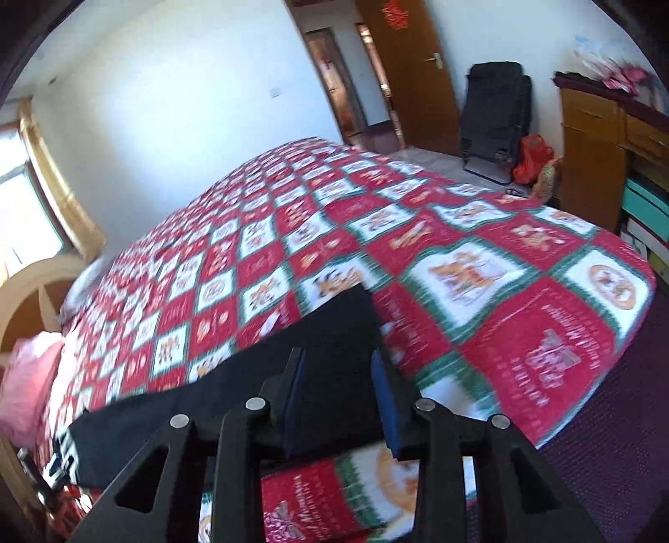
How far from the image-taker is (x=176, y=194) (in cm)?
197.7

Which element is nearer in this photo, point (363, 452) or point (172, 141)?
point (363, 452)

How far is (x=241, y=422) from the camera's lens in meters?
0.065

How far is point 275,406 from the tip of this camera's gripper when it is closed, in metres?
0.058

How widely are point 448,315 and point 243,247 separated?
1.495ft

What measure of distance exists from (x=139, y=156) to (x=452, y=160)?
292.2 centimetres

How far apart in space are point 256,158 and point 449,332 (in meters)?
1.578

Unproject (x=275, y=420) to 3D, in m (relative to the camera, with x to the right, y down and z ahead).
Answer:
(-0.019, 0.040, 0.069)

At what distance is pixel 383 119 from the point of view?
357.9 cm

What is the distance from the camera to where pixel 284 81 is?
1749 mm

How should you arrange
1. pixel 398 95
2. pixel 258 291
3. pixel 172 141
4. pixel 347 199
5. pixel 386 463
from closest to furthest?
pixel 386 463 < pixel 258 291 < pixel 347 199 < pixel 172 141 < pixel 398 95

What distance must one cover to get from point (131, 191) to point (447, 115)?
119.22 inches

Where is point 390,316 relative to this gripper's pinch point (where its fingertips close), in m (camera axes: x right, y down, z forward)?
(0.039, -0.015, 0.062)

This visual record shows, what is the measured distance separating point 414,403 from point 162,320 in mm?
504

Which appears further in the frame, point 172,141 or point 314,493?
point 172,141

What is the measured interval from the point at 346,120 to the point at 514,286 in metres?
4.234

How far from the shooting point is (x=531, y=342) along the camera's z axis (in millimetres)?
115

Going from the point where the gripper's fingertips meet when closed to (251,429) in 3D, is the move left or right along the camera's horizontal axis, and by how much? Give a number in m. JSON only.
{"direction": "left", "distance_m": 0.026}

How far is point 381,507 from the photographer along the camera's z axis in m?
0.094

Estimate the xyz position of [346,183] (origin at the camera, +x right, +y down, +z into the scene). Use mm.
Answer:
(21, -240, 556)

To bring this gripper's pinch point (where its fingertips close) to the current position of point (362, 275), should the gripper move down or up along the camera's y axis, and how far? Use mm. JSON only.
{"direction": "up", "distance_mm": 49}

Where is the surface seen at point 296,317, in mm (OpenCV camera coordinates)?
(-42, 31, 266)

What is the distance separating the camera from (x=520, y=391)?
101mm

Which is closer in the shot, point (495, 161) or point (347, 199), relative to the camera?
point (347, 199)

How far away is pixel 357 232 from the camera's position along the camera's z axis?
1.149 ft

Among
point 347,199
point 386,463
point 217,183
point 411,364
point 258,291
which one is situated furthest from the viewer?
point 217,183

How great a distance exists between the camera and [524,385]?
0.102 metres
